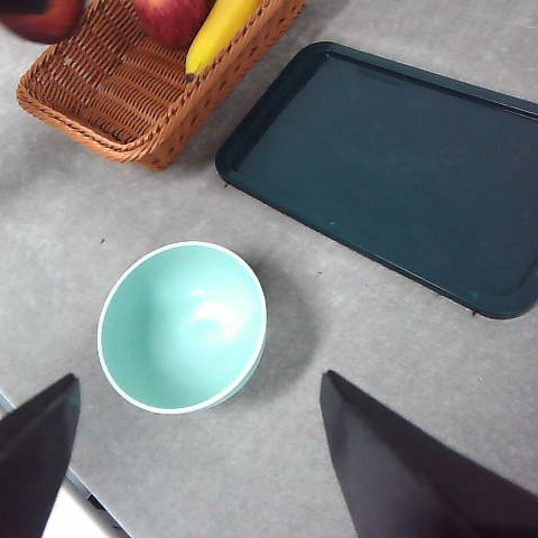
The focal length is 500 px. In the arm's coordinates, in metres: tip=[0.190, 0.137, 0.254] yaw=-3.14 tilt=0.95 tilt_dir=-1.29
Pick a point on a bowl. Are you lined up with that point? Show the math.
Bowl: pixel (181, 327)
Going straight down, the gripper lands at: (330, 497)
Gap right in the picture ≈ -0.096 m
Gap up in the picture ≈ 0.119 m
Picture right, in the arm's axes = (cos(yaw), sin(yaw)) = (cos(-3.14), sin(-3.14)) = (-1.000, -0.002)
Picture up, in the arm's axes = (-sin(yaw), cos(yaw)) = (0.002, -1.000)
Move = gap right × picture right + gap up × picture up = -0.096 × (-1.000, -0.002) + 0.119 × (0.002, -1.000) = (0.096, -0.119) m
Goal = tip + move = (0.190, 0.137) + (0.096, -0.119) = (0.286, 0.018) m
Distance to move = √(0.096² + (-0.119)²) = 0.153 m
Lined up (within 0.02 m)? 0.153 ≥ 0.02, so no
